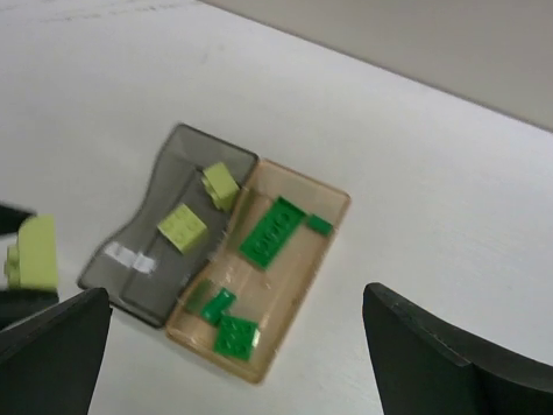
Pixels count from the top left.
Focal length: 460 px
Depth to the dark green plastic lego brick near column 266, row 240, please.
0.403 meters.
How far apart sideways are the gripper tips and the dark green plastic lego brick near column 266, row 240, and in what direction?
Right by 0.019 meters.
